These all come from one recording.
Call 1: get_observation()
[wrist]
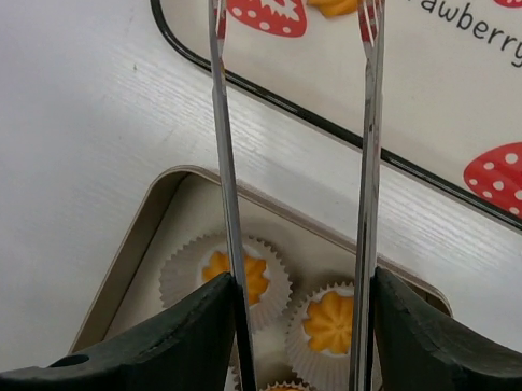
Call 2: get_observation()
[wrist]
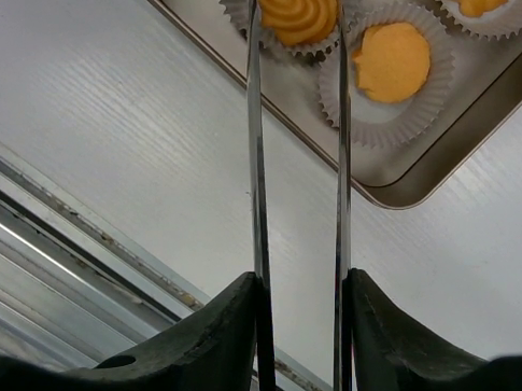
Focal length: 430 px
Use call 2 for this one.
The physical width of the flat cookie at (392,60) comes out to 4.0 cm.
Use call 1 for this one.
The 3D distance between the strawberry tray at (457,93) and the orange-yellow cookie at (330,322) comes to 17.0 cm.
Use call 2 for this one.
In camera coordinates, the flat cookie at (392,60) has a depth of 22.5 cm.
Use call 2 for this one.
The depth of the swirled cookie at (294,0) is 19.0 cm.
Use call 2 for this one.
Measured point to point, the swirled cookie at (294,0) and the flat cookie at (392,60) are 6.2 cm apart.
